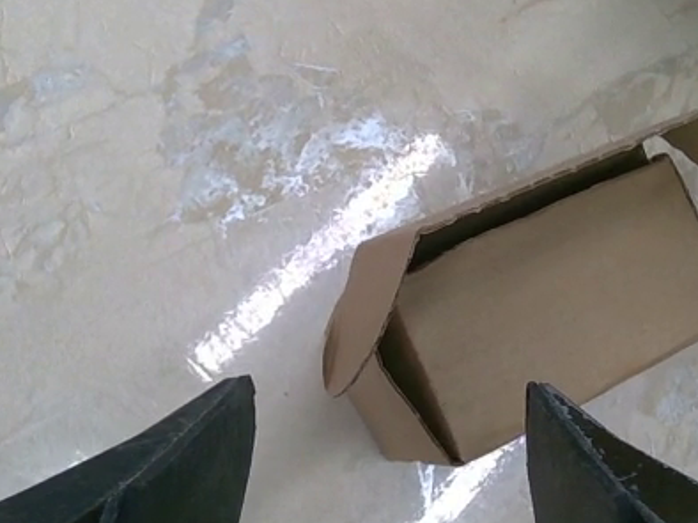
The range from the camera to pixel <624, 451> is 10 centimeters.
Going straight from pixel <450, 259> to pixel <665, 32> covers 24 centimeters.
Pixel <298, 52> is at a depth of 32 centimeters.
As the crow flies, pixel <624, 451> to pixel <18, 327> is 25 centimeters.
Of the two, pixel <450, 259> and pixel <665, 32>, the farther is pixel <665, 32>.
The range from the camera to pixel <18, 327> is 28 centimeters.
